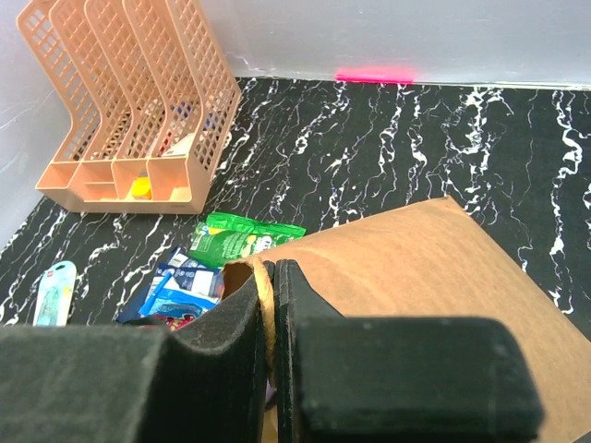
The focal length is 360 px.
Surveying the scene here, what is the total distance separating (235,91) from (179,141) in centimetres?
18.1

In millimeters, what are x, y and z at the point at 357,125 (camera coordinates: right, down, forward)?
(115, -184, 675)

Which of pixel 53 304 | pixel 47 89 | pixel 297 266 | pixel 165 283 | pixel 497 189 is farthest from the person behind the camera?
pixel 47 89

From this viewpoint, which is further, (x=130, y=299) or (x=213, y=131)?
(x=213, y=131)

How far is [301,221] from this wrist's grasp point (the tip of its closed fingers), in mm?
453

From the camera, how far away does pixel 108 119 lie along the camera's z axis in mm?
756

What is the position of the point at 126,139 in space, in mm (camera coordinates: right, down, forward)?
(-332, -166, 704)

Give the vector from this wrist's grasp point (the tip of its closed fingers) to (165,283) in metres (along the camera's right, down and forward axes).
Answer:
(-0.167, 0.062, 0.338)

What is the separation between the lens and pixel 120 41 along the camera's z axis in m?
0.675

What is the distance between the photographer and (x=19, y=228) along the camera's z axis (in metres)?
0.782

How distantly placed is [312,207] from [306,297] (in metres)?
0.510

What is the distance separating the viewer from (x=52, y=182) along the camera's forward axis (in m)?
0.706

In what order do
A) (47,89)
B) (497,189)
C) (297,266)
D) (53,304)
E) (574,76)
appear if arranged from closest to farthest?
1. (297,266)
2. (497,189)
3. (574,76)
4. (53,304)
5. (47,89)

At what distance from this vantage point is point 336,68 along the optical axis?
2.484ft

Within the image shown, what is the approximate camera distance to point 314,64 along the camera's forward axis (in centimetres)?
76.7

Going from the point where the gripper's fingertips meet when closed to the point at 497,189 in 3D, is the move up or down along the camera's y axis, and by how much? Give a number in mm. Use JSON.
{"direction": "up", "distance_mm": 70}

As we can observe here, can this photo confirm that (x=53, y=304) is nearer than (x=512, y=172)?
No

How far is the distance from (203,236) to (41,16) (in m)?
0.543

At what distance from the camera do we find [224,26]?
2.536ft

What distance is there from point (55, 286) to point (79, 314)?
9.2cm

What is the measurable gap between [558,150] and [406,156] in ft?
0.726

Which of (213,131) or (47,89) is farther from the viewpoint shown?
(47,89)

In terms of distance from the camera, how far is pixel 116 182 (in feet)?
2.206

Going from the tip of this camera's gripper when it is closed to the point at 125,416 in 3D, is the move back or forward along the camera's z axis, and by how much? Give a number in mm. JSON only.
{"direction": "back", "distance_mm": 119}

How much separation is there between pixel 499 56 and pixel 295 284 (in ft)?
2.247

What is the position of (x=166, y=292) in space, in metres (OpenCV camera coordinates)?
(-0.169, 0.088, 0.473)

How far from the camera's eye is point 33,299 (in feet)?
2.196
